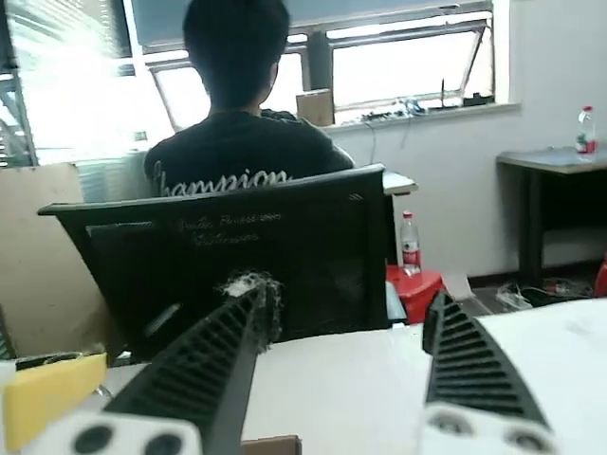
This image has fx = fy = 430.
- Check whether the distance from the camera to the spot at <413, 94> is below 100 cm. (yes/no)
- no
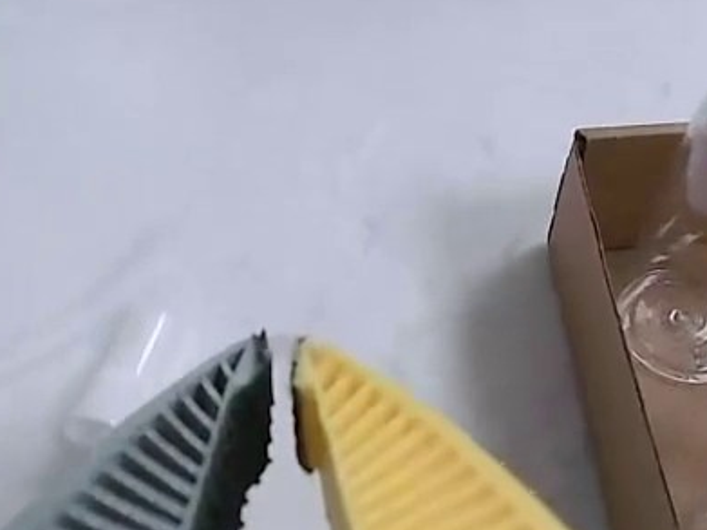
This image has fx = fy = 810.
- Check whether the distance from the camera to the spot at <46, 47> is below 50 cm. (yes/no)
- yes
